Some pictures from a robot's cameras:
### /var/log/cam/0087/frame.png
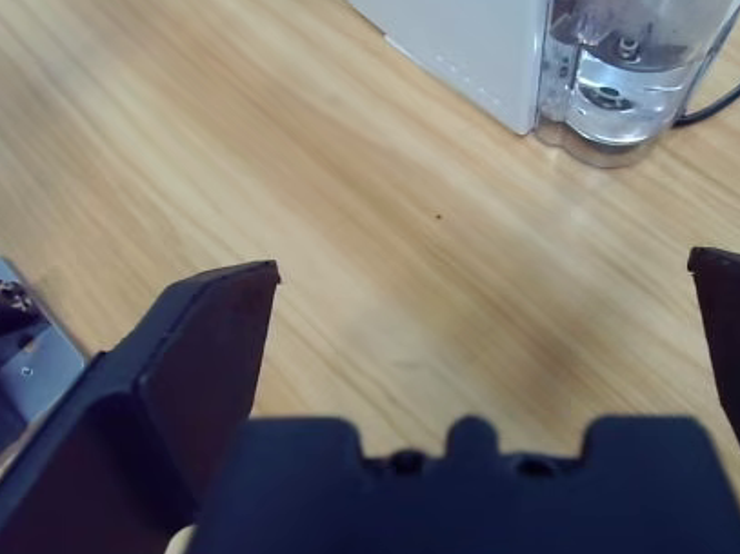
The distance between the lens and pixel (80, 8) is 17 inches.
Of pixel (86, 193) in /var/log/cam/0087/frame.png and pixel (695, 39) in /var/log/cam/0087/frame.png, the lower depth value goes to pixel (695, 39) in /var/log/cam/0087/frame.png.
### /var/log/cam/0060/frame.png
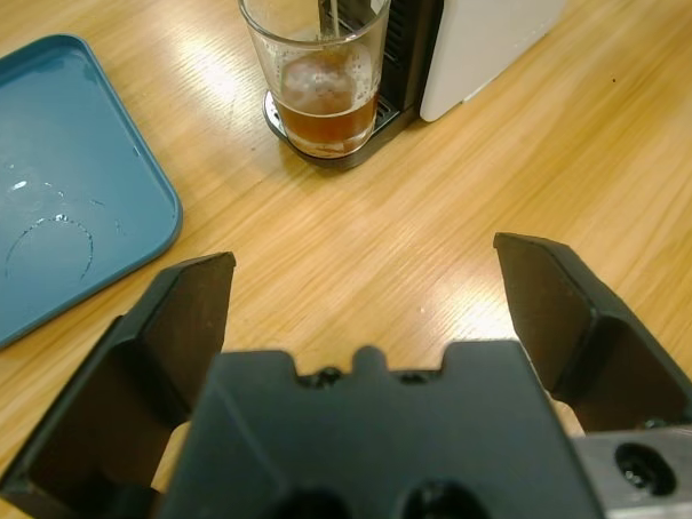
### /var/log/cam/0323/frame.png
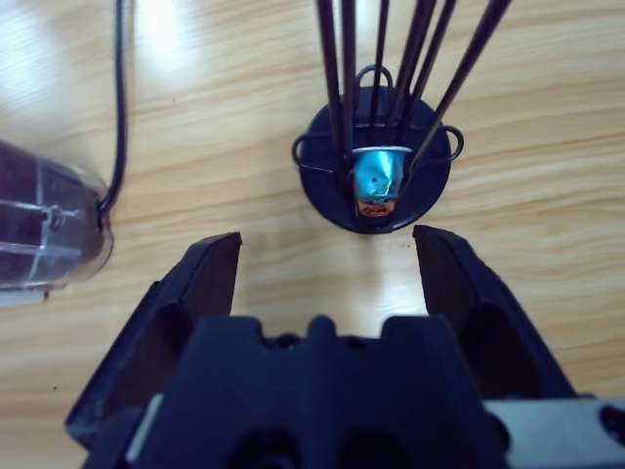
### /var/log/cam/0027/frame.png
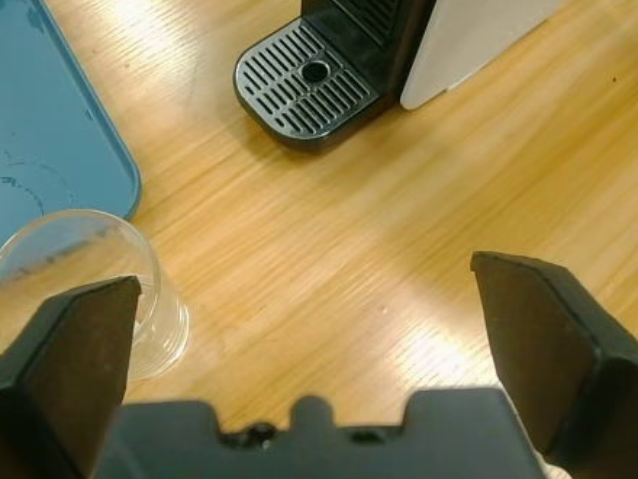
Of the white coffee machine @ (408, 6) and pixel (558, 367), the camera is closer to pixel (558, 367).
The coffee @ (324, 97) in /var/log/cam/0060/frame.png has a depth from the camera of 8 inches.
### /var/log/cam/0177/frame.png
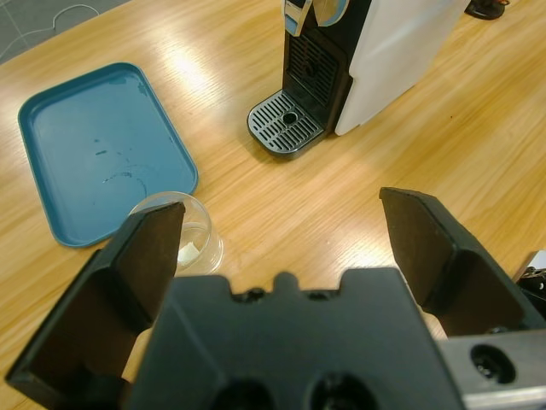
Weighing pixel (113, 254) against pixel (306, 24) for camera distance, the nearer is pixel (113, 254).
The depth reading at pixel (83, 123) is 13 inches.
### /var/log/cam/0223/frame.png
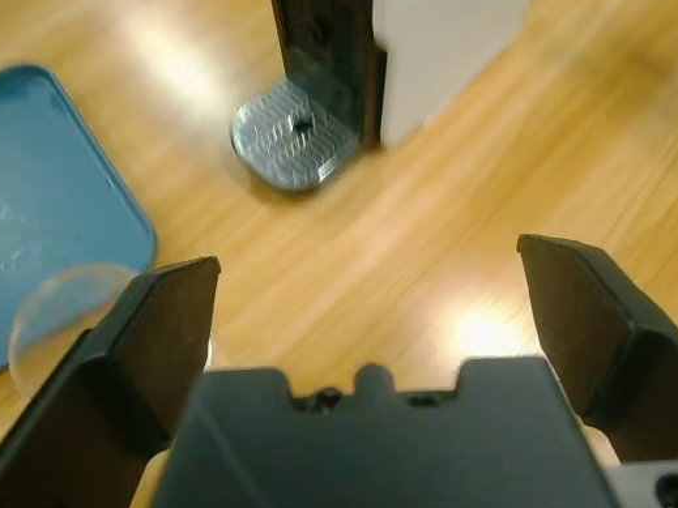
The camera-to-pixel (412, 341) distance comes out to 11 inches.
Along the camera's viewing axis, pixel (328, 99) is 12 inches out.
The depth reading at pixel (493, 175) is 13 inches.
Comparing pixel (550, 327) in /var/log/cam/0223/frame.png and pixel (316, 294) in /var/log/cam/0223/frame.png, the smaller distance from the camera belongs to pixel (550, 327) in /var/log/cam/0223/frame.png.
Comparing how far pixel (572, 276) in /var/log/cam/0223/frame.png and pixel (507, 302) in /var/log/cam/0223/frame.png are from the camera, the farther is pixel (507, 302) in /var/log/cam/0223/frame.png.
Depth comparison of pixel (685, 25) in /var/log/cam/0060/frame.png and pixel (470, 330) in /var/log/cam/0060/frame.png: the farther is pixel (685, 25) in /var/log/cam/0060/frame.png.
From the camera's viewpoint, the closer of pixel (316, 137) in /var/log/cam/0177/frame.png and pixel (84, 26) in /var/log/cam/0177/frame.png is pixel (316, 137) in /var/log/cam/0177/frame.png.
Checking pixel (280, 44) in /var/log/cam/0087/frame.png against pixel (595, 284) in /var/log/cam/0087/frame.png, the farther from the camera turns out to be pixel (280, 44) in /var/log/cam/0087/frame.png.
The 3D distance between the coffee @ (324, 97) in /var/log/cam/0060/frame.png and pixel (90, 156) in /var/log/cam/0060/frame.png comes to 8 inches.
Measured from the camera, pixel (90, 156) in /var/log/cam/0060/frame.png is 10 inches away.
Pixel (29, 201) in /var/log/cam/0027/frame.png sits 11 inches from the camera.
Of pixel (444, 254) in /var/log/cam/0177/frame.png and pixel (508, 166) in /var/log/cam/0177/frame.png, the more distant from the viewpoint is pixel (508, 166) in /var/log/cam/0177/frame.png.
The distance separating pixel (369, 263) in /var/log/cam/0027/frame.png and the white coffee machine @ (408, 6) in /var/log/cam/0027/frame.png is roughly 6 inches.
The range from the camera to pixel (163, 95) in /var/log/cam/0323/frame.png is 10 inches.
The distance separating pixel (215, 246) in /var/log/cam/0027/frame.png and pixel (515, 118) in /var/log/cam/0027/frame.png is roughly 10 inches.
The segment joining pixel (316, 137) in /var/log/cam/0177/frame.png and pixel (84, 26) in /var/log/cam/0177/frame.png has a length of 16 inches.
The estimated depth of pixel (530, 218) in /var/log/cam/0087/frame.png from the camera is 12 inches.
